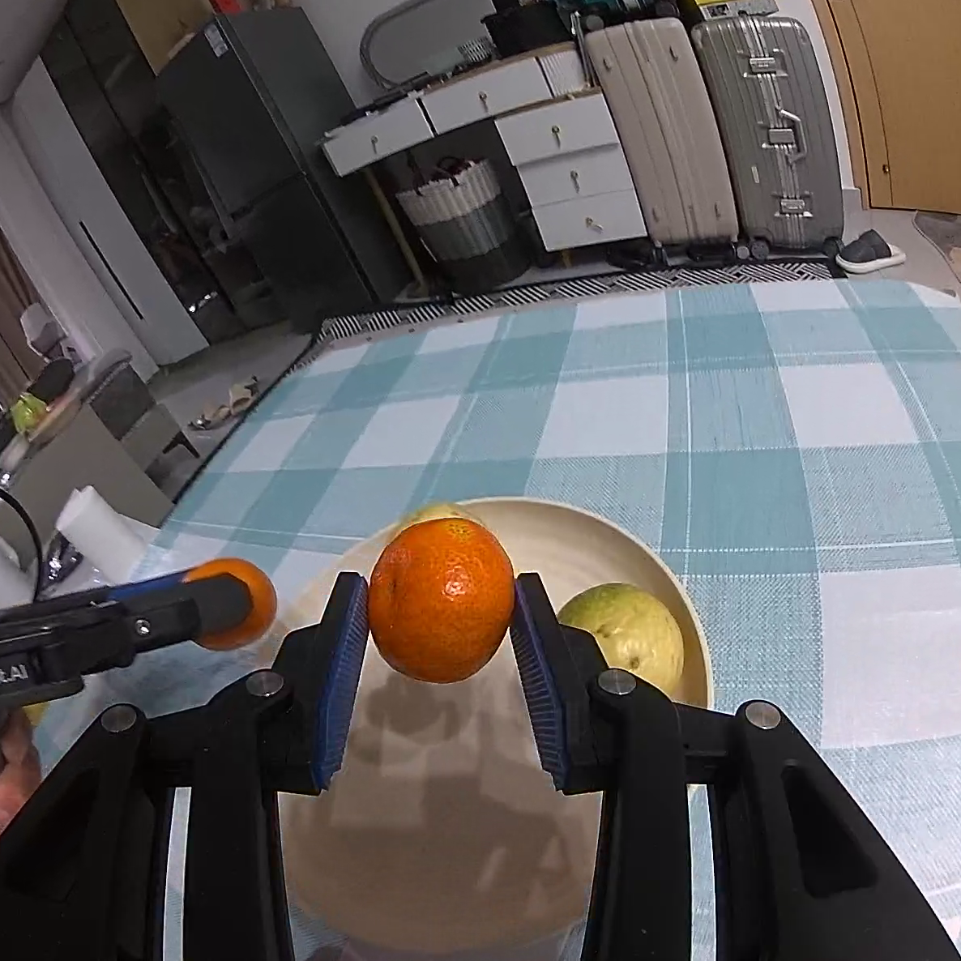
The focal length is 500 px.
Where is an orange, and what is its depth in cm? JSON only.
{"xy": [443, 582], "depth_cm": 10.6}
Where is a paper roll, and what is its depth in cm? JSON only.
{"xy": [96, 531], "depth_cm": 49.8}
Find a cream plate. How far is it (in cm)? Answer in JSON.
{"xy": [438, 842], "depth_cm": 14.6}
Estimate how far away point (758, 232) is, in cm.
111.4
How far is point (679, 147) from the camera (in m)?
1.05
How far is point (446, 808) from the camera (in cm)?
15.7
